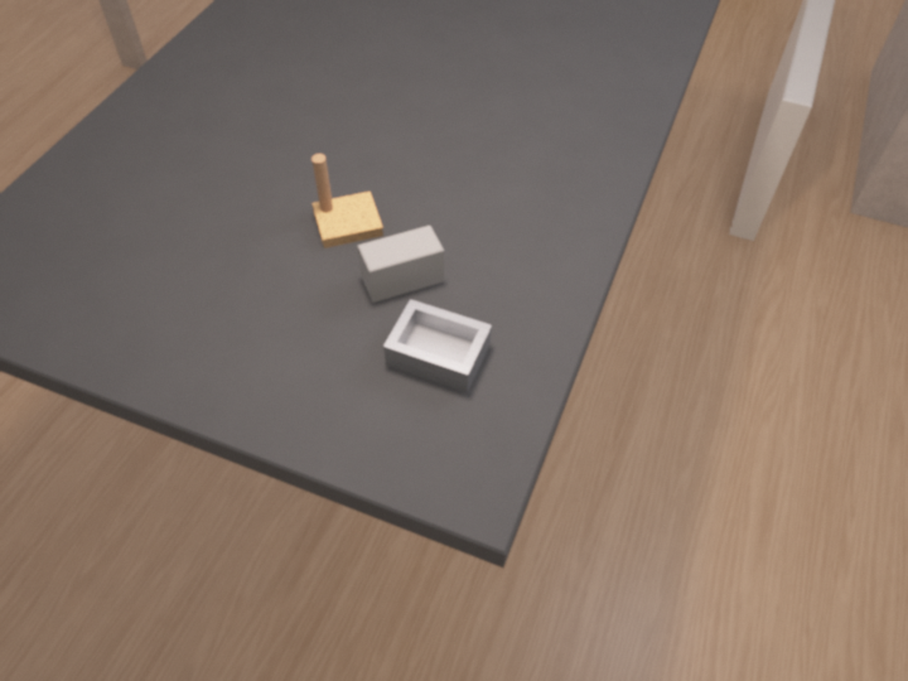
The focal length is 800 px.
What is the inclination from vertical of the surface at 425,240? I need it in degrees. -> 90
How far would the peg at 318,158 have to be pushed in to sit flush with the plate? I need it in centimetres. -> 6.5
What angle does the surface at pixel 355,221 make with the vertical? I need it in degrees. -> 90
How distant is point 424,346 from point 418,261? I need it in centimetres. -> 8.1
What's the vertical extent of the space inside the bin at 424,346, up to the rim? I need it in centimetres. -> 2.0
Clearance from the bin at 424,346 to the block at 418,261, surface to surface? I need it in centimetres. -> 3.1
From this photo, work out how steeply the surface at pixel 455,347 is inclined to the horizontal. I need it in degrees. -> 0
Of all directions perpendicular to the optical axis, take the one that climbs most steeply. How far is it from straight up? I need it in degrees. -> 53
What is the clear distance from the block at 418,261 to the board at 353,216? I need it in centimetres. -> 4.5
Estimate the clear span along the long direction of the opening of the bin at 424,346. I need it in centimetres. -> 6.2
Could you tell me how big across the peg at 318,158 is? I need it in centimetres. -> 1.3
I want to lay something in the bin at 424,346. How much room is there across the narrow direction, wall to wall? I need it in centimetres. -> 4.1
